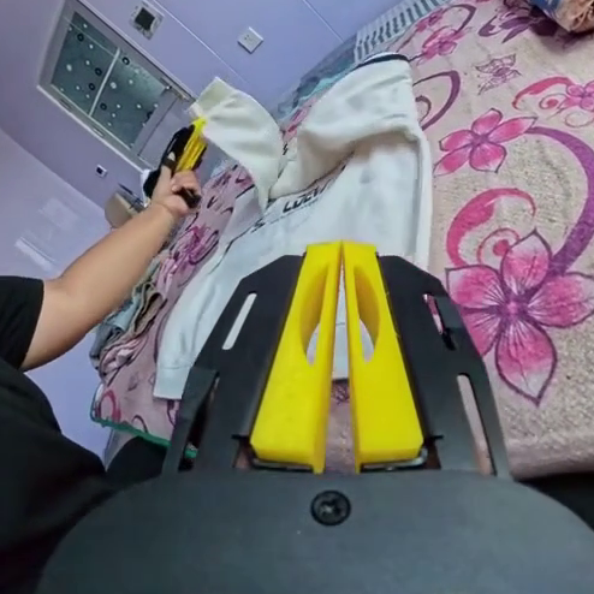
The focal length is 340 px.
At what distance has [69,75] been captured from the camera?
159.9 cm

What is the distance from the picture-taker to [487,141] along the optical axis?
0.301m

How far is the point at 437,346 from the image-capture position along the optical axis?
7.8 centimetres

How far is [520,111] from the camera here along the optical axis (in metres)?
0.284

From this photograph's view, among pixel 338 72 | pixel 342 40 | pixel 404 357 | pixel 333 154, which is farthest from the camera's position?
pixel 342 40

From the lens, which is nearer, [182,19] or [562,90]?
[562,90]

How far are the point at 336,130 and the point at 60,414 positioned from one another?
2.493 metres

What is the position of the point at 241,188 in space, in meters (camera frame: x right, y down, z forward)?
(-0.167, -0.310, 0.941)

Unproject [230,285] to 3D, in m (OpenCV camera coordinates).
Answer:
(-0.119, -0.019, 0.600)

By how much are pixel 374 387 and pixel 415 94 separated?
0.576 metres

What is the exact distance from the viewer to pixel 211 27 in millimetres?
1252

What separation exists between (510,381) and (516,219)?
13.6 centimetres

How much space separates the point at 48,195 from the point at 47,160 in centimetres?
29.3

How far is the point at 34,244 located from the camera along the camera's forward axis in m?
2.162

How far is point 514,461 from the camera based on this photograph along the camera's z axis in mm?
164

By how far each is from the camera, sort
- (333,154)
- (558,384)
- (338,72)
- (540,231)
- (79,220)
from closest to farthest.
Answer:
1. (558,384)
2. (540,231)
3. (333,154)
4. (338,72)
5. (79,220)

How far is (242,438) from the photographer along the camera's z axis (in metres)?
0.067

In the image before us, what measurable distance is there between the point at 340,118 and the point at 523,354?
0.464m

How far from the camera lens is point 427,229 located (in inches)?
11.87

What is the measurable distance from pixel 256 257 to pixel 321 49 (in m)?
1.240

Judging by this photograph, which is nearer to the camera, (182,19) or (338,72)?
(338,72)

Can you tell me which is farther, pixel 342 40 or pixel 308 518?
pixel 342 40

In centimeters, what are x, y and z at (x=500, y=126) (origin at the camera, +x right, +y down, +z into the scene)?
(22.2, -18.3, 29.6)
